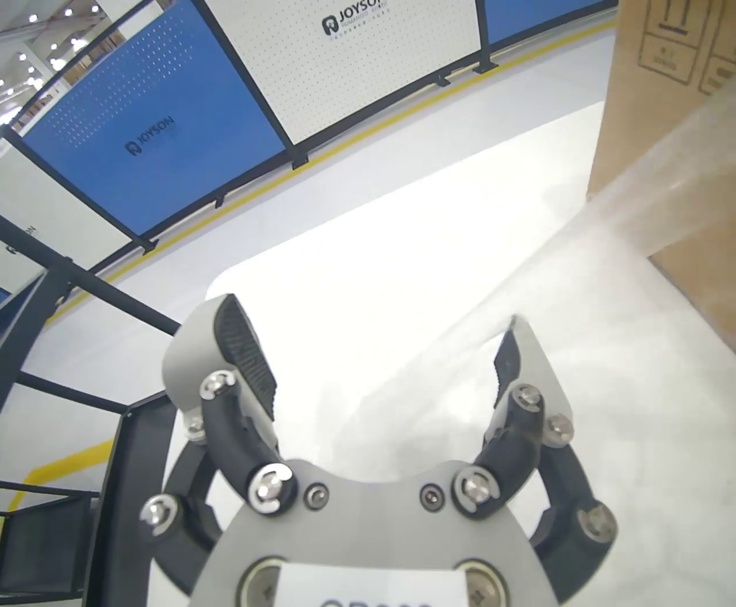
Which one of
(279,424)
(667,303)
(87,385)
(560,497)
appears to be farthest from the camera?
(87,385)

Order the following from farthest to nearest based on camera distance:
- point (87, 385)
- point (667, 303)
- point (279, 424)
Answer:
point (87, 385), point (279, 424), point (667, 303)

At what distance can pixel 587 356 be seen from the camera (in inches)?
6.39

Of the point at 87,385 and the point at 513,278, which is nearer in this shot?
the point at 513,278

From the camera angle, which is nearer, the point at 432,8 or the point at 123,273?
the point at 432,8

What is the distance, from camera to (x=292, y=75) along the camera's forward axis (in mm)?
1672

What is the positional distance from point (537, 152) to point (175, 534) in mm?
360

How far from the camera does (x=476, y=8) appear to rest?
163.6 centimetres

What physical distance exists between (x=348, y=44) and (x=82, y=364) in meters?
2.634

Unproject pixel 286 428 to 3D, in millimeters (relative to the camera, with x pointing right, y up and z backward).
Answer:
(-69, -97, -211)

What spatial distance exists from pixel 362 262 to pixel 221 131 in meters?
2.128

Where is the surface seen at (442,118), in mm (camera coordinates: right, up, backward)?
(422, 1177, -1702)

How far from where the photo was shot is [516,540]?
0.186 feet

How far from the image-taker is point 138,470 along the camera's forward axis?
558 millimetres

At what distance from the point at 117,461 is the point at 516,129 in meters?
1.987

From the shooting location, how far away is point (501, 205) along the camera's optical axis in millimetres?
249

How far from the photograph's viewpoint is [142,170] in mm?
1798

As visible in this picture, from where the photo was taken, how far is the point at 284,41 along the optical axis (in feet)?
5.052

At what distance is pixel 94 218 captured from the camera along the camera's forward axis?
6.204 ft

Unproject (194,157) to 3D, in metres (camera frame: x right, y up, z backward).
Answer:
(-1.263, 1.022, -1.842)

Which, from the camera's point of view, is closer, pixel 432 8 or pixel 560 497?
pixel 560 497

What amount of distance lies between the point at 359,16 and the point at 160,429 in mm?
2260

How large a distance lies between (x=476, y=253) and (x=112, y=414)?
1.858 m
